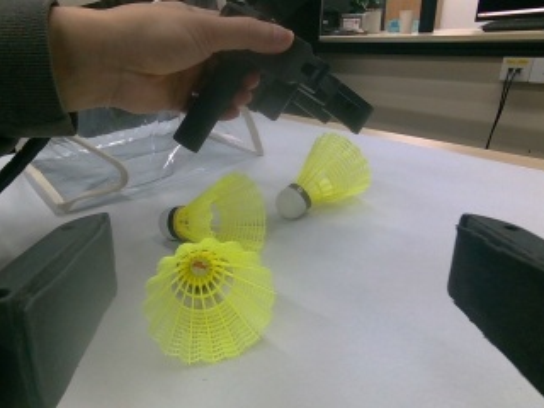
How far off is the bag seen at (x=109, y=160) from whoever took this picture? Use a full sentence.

Seen from the camera, the bag seen at (x=109, y=160) lies at a depth of 332 millimetres.

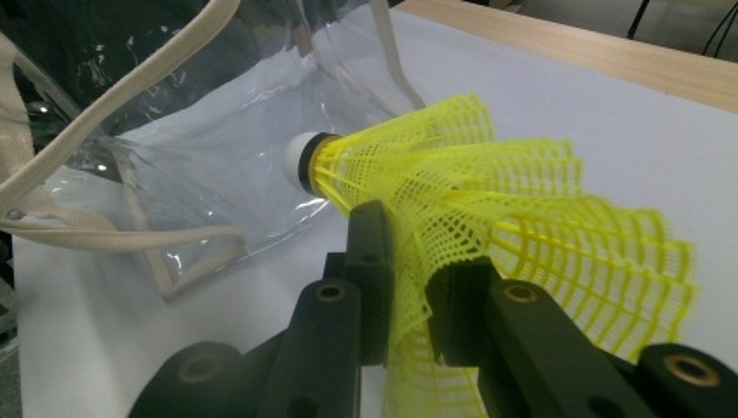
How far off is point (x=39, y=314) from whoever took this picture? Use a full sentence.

Seen from the camera, point (x=39, y=314) lies at a depth of 282 millimetres.

